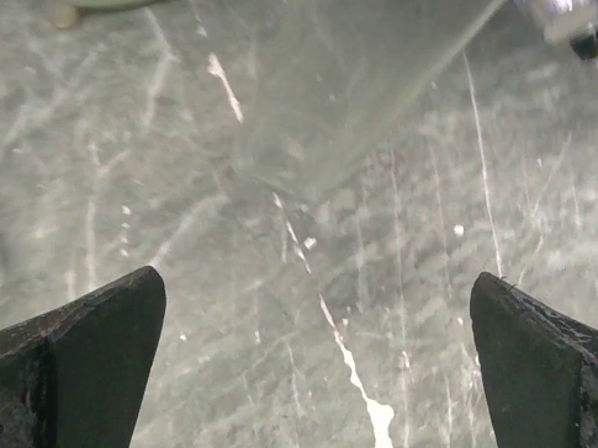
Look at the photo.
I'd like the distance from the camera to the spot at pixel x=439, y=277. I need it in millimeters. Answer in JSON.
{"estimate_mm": 375}

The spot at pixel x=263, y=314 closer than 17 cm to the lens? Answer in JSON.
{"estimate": false}

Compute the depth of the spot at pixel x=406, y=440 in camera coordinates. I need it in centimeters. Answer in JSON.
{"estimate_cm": 33.3}

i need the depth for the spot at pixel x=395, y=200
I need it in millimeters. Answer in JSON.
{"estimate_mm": 396}

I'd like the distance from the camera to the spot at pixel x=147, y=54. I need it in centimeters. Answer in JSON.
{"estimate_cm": 42.5}

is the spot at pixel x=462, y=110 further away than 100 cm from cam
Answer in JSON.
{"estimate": false}

